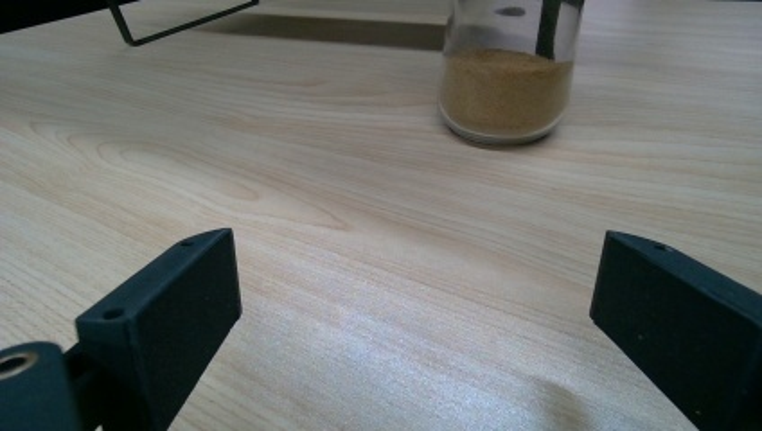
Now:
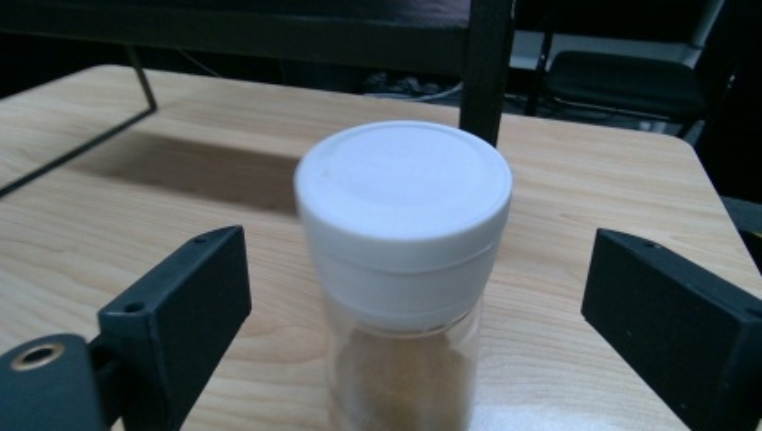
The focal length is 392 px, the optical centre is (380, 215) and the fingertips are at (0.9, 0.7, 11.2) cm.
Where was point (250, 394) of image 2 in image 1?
[367, 118]
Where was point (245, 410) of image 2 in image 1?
[364, 124]
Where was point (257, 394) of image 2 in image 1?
[373, 118]
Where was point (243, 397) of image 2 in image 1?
[361, 120]
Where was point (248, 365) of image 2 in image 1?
[364, 107]
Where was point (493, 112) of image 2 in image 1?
out of view
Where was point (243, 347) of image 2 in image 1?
[357, 99]
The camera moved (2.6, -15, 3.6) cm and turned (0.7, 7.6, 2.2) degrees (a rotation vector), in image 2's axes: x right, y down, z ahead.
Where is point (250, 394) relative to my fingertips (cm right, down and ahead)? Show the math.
Match in image 1: (367, 118)
Lens distortion: small
Corrected for the turn = (367, 118) rotated by (-0.7, -7.6, -2.2) degrees = (311, 123)
Disparity in y = 123 - 394 = -271 px
Pixels from centre = 123 - 215 = -92 px
Depth = (focal length · move down - pixels from centre · move ahead) / disparity = (392 · (-15) - (-92) · 3.6) / (-271) = (-5880 - (-331.2)) / (-271) = -5548.8 / (-271) = 20.5 cm
Right of the camera = (x - centre x) · depth / focal length = (250 - 380) · 20.5 / 392 = -6.8 cm
Down from the camera = (y - centre y) · depth / focal length = (394 - 215) · 20.5 / 392 = 9.4 cm
Offset = (right, down, depth) - fingertips = (-6.8, 9.4, 20.5) - (0.9, 0.7, 11.2) = (-7.7, 8.7, 9.3) cm
Between the fingers? no
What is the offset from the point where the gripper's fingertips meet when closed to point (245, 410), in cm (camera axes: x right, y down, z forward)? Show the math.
Match in image 1: (364, 124)
Lens distortion: small
Corrected for the turn = (364, 124) rotated by (-0.7, -7.6, -2.2) degrees = (308, 129)
Disparity in y = 129 - 410 = -281 px
Pixels from centre = 129 - 215 = -86 px
Depth = (focal length · move down - pixels from centre · move ahead) / disparity = (392 · (-15) - (-86) · 3.6) / (-281) = (-5880 - (-309.6)) / (-281) = -5570.4 / (-281) = 19.8 cm
Right of the camera ≈ -6.9 cm
Down from the camera ≈ 10.0 cm
Offset = (right, down, depth) - fingertips = (-6.9, 10.0, 19.8) - (0.9, 0.7, 11.2) = (-7.8, 9.3, 8.6) cm
Between the fingers? no
